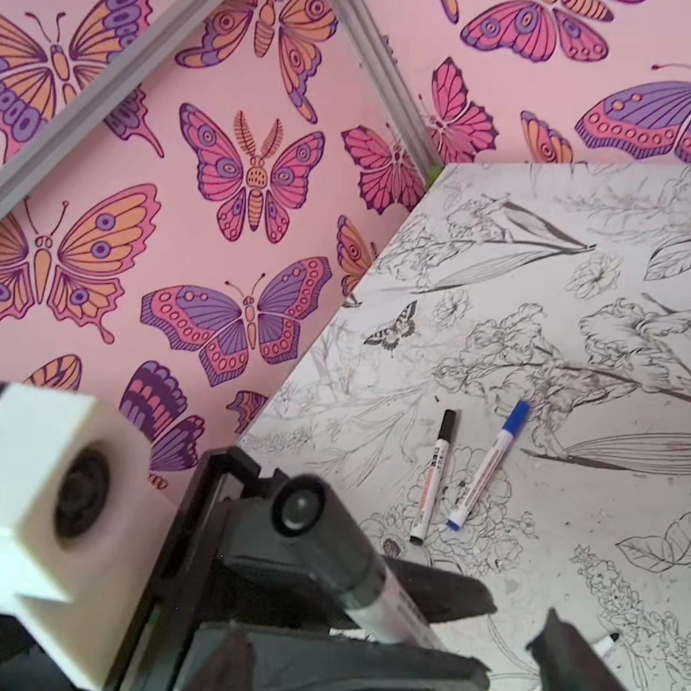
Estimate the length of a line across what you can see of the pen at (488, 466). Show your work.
True size ≈ 13.7 cm
Edge pixels: (452, 529), (527, 401)
Apparent size = √((527 − 452)² + (529 − 401)²) = 148 px
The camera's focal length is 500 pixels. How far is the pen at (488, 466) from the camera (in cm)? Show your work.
Distance from the camera = focal length × true size / apparent size = 500 × 13.7 / 148 = 46.3 cm
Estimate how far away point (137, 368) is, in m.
0.68
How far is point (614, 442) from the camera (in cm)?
43.7
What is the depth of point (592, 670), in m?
0.08
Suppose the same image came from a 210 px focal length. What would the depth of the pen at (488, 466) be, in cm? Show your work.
Distance from the camera = focal length × true size / apparent size = 210 × 13.7 / 148 = 19.4 cm
